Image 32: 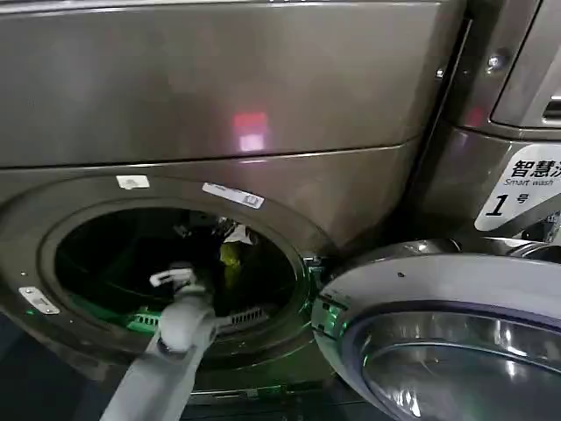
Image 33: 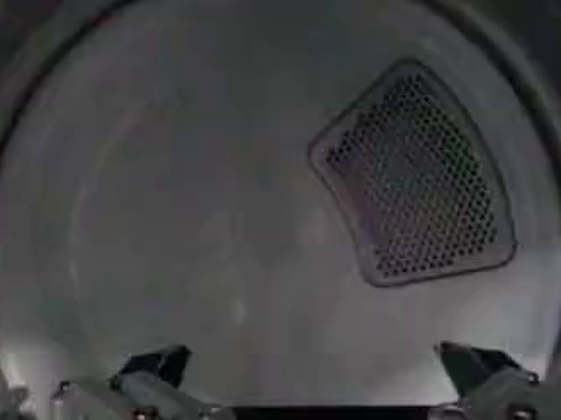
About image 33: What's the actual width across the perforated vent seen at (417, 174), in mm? Side to side, the width of the perforated vent seen at (417, 174) is about 149mm.
